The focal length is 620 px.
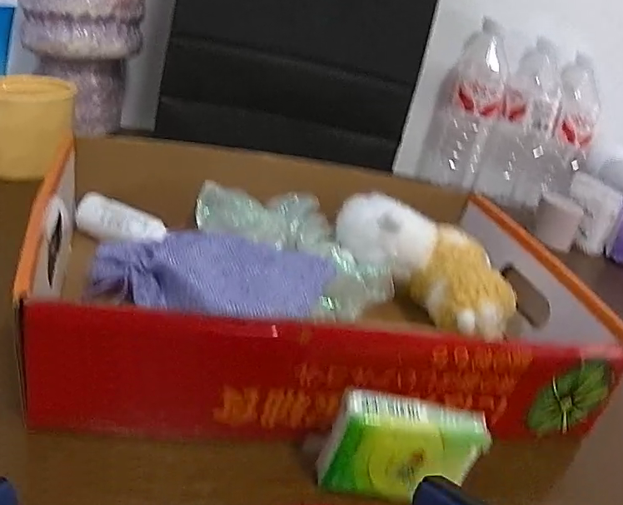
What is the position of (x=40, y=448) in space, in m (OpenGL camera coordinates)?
(-0.118, -0.085, -0.246)

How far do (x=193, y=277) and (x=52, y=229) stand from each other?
0.278 ft

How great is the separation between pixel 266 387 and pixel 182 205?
22.5 centimetres

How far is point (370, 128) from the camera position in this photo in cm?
64.0

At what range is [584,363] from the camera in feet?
1.032

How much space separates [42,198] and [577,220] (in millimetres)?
588

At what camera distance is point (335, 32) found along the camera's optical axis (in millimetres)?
596

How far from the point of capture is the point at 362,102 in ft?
2.060

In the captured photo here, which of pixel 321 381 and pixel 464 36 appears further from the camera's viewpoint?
pixel 464 36

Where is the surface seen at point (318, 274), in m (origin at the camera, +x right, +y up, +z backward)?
(0.004, -0.012, -0.349)

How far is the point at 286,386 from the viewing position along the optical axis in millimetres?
269

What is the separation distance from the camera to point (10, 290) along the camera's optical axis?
351 mm

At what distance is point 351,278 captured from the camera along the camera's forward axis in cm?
38.3

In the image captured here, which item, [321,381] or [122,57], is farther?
[122,57]

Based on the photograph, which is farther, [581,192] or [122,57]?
[581,192]

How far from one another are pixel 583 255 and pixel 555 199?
78mm

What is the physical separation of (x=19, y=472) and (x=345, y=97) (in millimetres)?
493

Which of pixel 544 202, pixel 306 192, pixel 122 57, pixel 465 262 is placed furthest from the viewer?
pixel 544 202

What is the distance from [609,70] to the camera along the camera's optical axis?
0.775m

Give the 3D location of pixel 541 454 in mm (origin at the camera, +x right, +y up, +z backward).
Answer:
(138, -113, -334)

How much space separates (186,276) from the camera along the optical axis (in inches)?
13.19

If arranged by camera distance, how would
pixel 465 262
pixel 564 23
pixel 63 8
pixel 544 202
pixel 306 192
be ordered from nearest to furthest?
pixel 465 262, pixel 306 192, pixel 63 8, pixel 544 202, pixel 564 23

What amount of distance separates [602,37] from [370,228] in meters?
0.578
